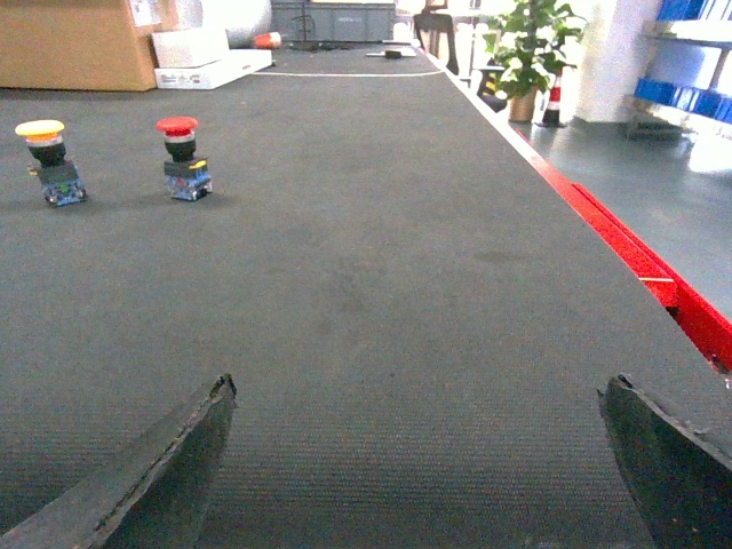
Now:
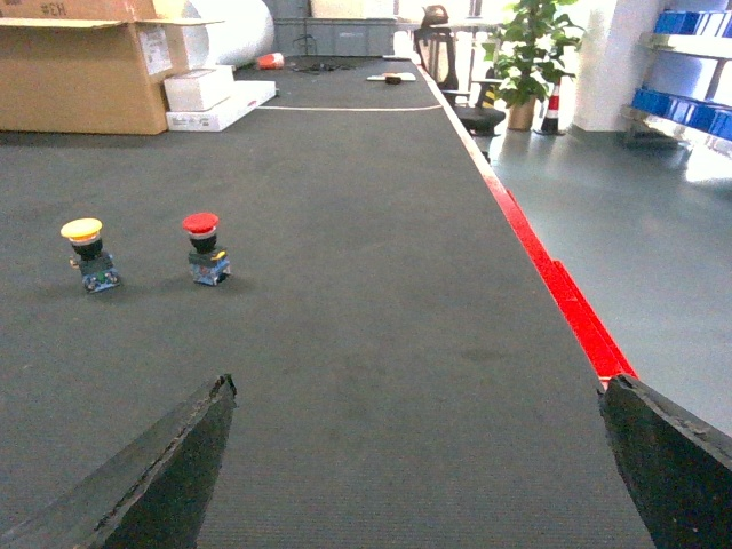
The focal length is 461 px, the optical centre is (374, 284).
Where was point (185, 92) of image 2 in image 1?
[175, 46]
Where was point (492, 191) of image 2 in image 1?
[500, 133]
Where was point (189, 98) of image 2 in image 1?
[178, 53]
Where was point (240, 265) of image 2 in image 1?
[224, 185]
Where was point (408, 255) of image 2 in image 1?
[411, 179]
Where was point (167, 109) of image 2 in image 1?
[156, 65]
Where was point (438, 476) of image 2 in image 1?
[452, 365]
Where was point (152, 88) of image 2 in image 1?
[139, 41]
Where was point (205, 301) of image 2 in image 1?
[181, 213]
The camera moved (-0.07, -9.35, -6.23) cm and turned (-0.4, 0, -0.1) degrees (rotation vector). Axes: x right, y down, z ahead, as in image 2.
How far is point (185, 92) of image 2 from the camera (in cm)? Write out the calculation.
Match in image 1: (175, 46)
Lens distortion: small
With the camera's turn undone = (175, 46) rotated by (0.4, 0, 0.1) degrees = (175, 42)
Disparity in y = 42 - 92 = -50 px
Pixels from centre = 42 - 284 = -242 px
Depth = (focal length × move down - pixels from centre × move ahead) / disparity = (461 × (-9.35) - (-242) × (-6.23)) / (-50) = (-4310.35 - 1507.66) / (-50) = -5818.01 / (-50) = 116.4 cm
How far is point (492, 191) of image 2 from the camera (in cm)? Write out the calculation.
Match in image 1: (500, 133)
Lens distortion: small
With the camera's turn undone = (500, 133) rotated by (0.4, 0, 0.1) degrees = (501, 130)
Disparity in y = 130 - 191 = -61 px
Pixels from centre = 130 - 284 = -154 px
Depth = (focal length × move down - pixels from centre × move ahead) / disparity = (461 × (-9.35) - (-154) × (-6.23)) / (-61) = (-4310.35 - 959.42) / (-61) = -5269.77 / (-61) = 86.4 cm
